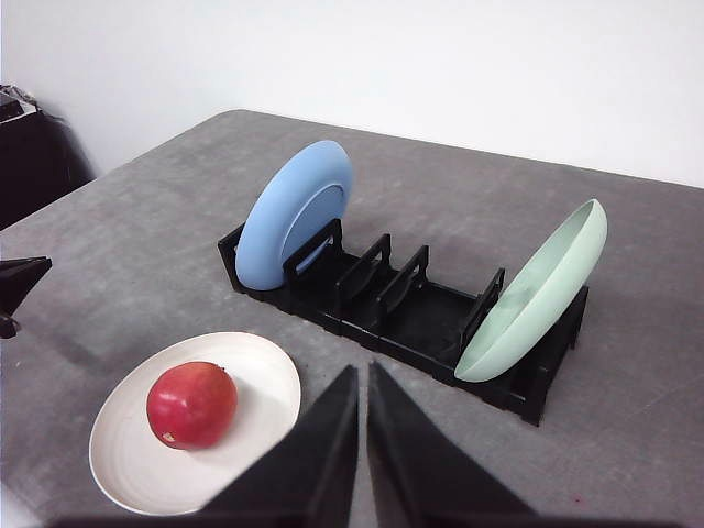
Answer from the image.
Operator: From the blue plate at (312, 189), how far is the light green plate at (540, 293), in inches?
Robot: The distance separating the blue plate at (312, 189) and the light green plate at (540, 293) is roughly 10.6 in.
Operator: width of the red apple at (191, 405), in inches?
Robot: The true width of the red apple at (191, 405) is 3.0 in.
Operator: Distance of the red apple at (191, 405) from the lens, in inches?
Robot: The picture puts the red apple at (191, 405) at a depth of 17.1 in.
